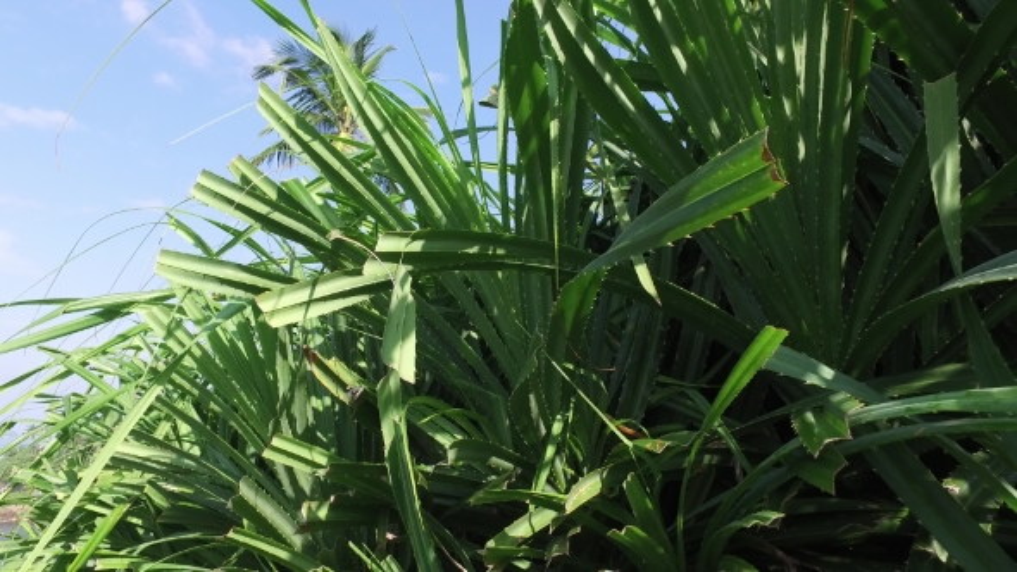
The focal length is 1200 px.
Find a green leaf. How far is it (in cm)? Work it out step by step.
Location: (700, 200)
Edges: (585, 269), (773, 157)
Size in the image = √((773 - 585)² + (269 - 157)²) = 219 px
Real size ≈ 27.0 cm
Distance = focal length × real size / size in the image = 1200 × 27.0 / 219 = 147.9 cm
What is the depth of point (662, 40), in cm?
165.7
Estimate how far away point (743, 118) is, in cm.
167.4
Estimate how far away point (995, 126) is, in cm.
164.5
